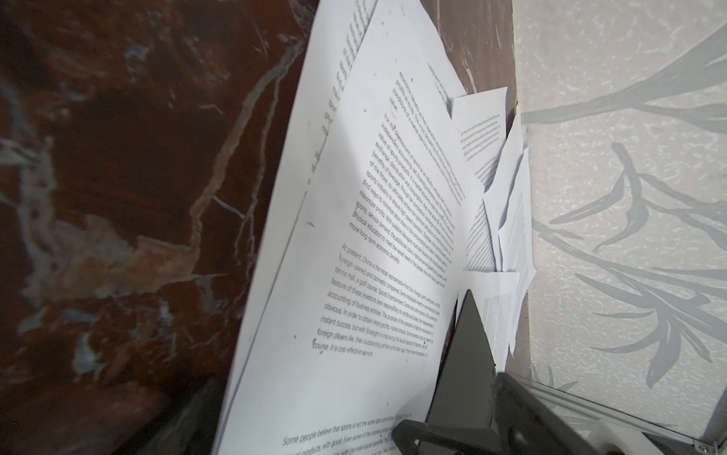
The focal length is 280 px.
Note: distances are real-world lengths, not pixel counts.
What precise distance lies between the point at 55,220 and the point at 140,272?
2.1 centimetres

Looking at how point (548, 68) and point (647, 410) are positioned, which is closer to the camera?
point (548, 68)

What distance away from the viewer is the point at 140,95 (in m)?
0.07

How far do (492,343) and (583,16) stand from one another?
435mm

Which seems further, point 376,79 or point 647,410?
point 647,410

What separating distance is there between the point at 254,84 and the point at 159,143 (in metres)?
0.04

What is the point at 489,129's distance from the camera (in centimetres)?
33.5

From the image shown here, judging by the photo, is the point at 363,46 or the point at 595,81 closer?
the point at 363,46

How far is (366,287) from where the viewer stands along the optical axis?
0.16 metres

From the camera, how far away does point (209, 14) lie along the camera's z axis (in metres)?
0.09

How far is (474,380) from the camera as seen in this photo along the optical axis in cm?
35.0

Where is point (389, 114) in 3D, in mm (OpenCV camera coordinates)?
(15, -62, 167)

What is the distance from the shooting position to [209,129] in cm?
8.8

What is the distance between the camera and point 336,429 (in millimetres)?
148

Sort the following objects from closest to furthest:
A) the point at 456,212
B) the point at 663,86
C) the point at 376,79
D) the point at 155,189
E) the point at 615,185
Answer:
1. the point at 155,189
2. the point at 376,79
3. the point at 456,212
4. the point at 663,86
5. the point at 615,185

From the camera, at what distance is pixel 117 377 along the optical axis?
7.3 centimetres

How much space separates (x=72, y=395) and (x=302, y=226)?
0.08 m

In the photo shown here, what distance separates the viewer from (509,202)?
16.65 inches

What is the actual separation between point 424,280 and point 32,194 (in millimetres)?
207

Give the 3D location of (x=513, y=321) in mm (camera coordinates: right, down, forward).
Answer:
(279, 165, 538)

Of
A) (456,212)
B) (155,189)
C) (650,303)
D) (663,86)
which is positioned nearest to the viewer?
(155,189)

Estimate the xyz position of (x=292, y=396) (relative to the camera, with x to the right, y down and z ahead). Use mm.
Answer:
(-31, 69, 122)

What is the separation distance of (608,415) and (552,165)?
0.73 metres
